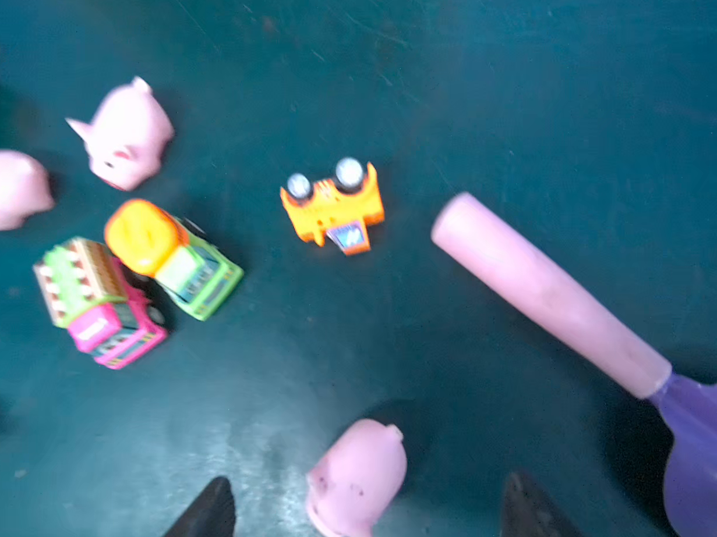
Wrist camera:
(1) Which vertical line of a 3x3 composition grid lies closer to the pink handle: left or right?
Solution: right
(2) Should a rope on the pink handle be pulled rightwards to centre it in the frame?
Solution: no
